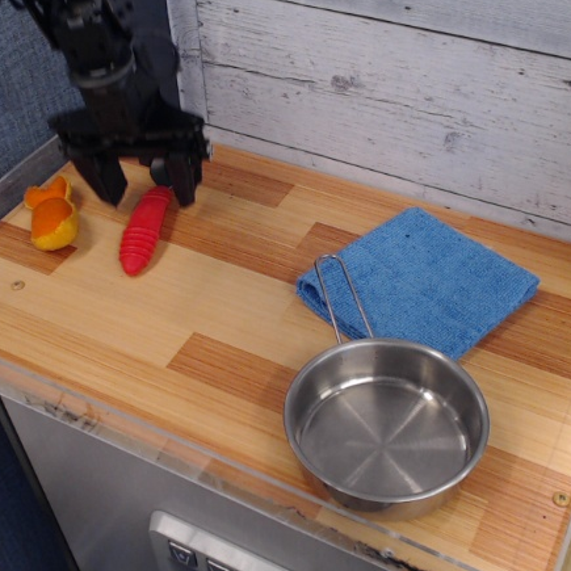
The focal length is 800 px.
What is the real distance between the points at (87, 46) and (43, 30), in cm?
2.4
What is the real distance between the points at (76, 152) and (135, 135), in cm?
4.7
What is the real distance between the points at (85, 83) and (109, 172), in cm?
9.4
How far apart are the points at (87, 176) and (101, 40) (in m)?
0.11
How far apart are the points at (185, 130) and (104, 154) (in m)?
0.07
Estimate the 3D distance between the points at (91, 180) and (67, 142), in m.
0.03
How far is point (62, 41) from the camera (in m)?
0.43
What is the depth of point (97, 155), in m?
0.52
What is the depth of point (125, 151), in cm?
50.9
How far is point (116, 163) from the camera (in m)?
0.54
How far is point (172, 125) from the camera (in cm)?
48.6
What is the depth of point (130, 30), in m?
0.45
